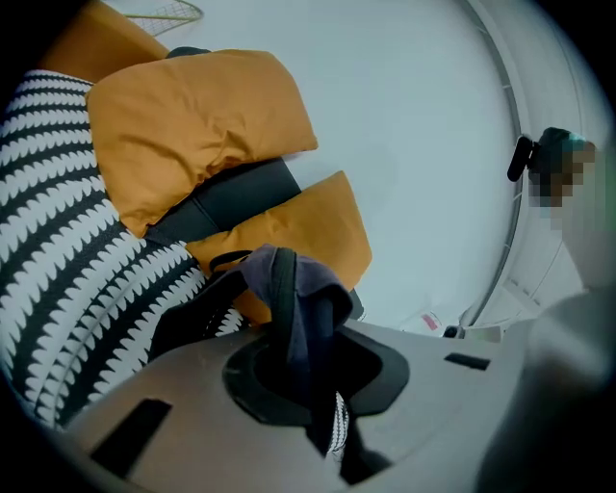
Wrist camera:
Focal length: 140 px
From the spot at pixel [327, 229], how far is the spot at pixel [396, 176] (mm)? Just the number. 449
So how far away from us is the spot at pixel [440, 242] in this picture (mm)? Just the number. 745
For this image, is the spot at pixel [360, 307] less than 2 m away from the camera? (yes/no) Yes
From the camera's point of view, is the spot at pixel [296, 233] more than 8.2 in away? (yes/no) Yes
